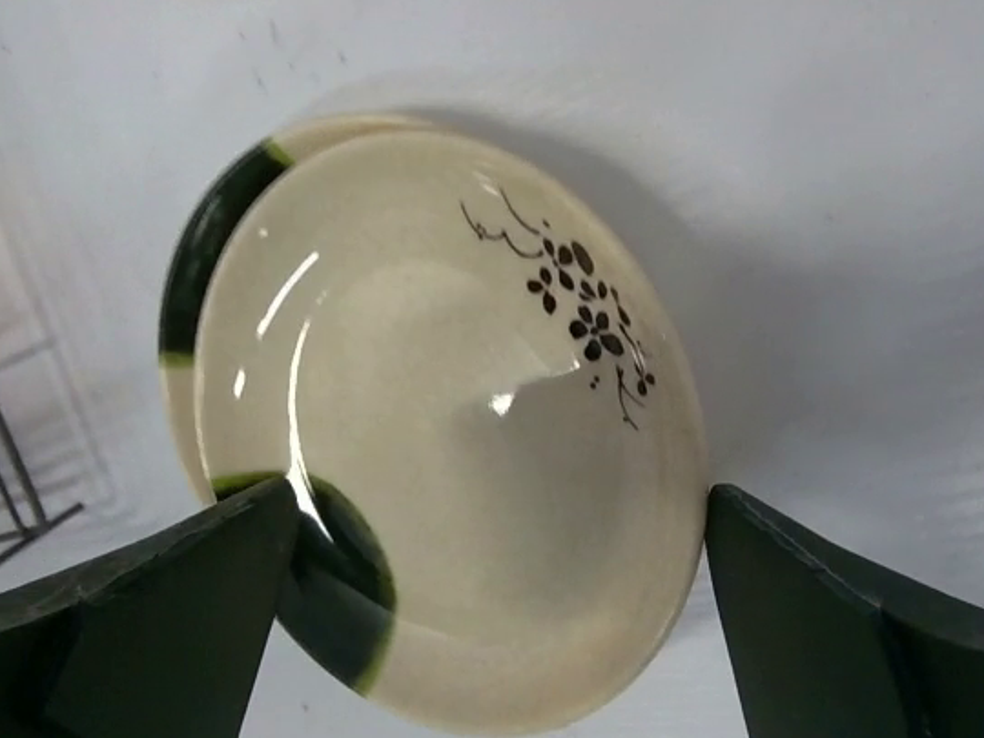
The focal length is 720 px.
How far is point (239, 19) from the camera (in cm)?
19.3
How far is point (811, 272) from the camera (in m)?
0.154
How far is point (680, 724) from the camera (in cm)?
19.5
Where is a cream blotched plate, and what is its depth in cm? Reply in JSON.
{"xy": [432, 341], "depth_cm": 18.3}
